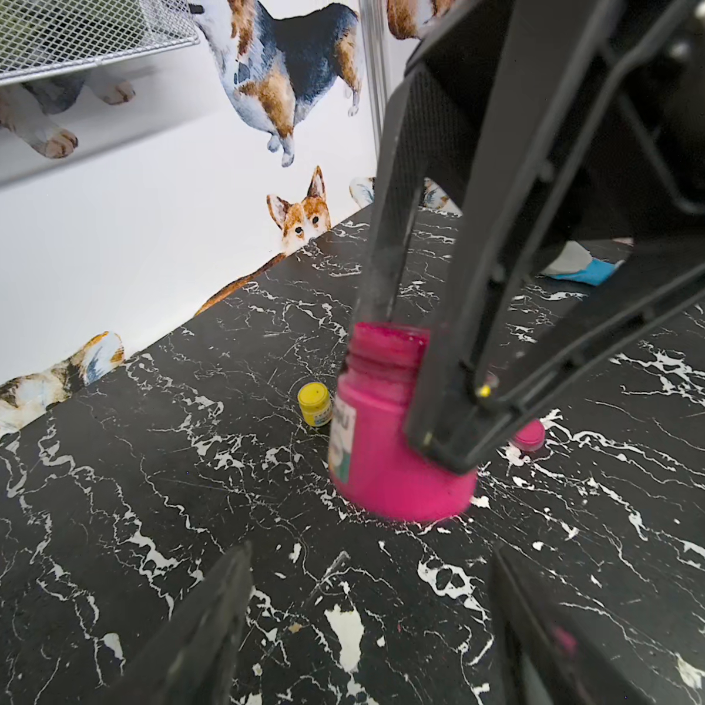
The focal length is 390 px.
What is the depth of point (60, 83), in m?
0.478
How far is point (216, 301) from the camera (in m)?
0.705
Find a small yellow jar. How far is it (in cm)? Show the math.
Position in the image: (315, 402)
Opposite edges: (310, 383), (321, 426)
Size in the image = √((321 − 310)² + (426 − 383)²) = 44 px
True size ≈ 4.5 cm
Depth = focal length × true size / size in the image = 390 × 4.5 / 44 = 39.9 cm
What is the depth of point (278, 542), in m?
0.345
